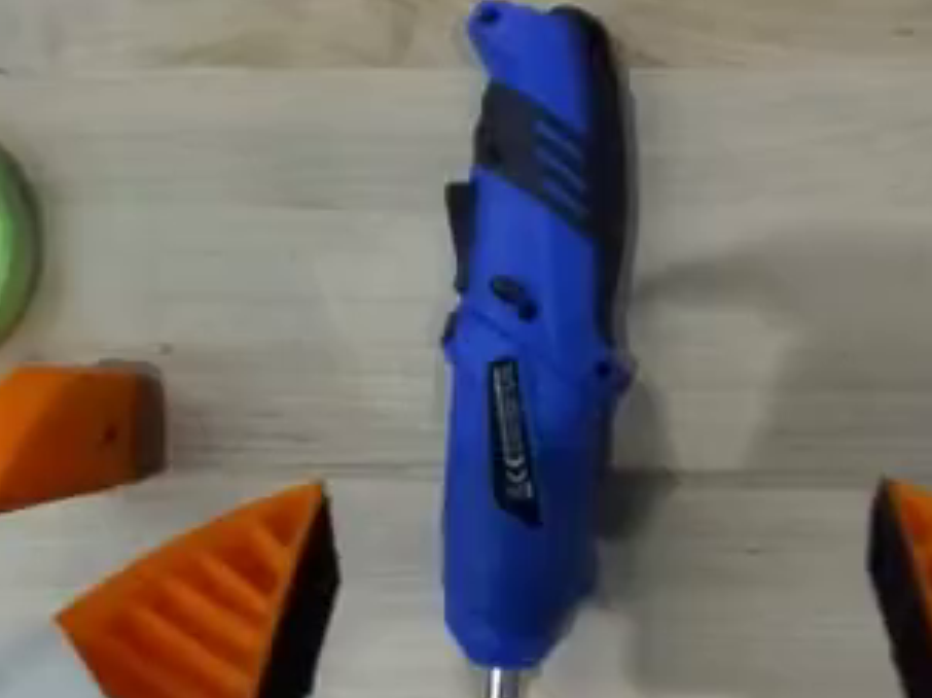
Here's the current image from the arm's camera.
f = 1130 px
What is the maximum extent of the blue screwdriver? No need to be exact. 0.20 m
Looking at the blue screwdriver, how wide is it? No need to be exact. 0.06 m
Quick one: depth of the blue screwdriver? No need to be exact. 0.34 m
